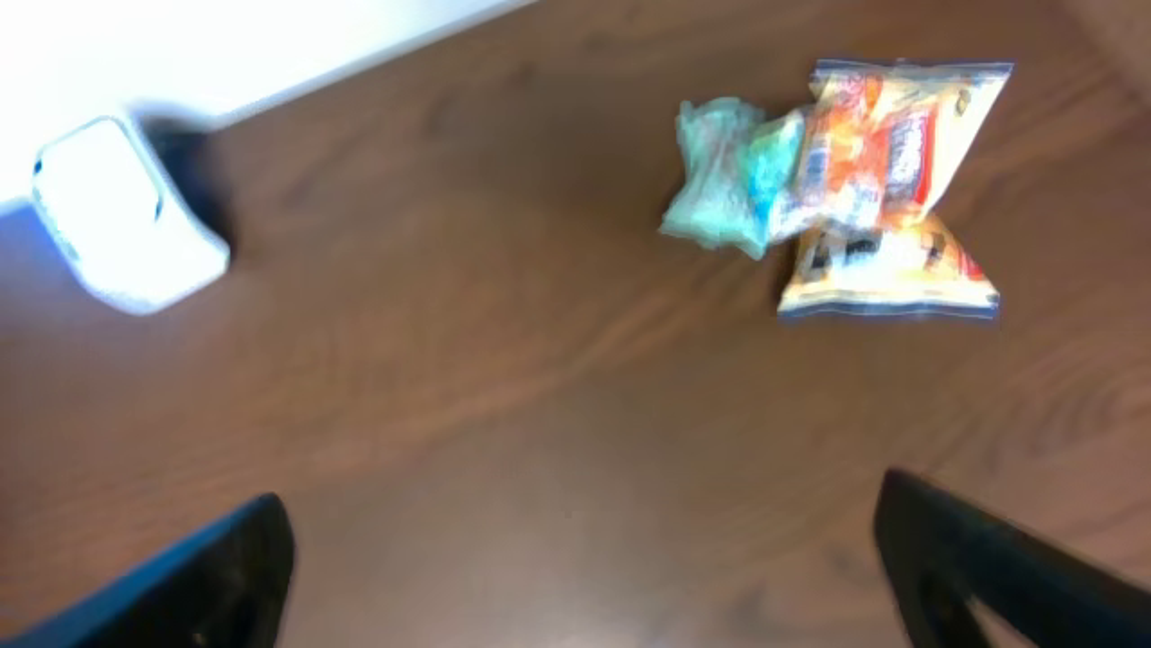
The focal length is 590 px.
[request] If someone behind the camera can't find the white scanner, should I say check to the left or right of the crumpled green packet at pixel [727, 171]?
[reply] left
[request] With a horizontal ruler's zero at the left edge of the photo, which has the larger reading, the crumpled green packet at pixel [727, 171] or the white scanner?
[reply] the crumpled green packet
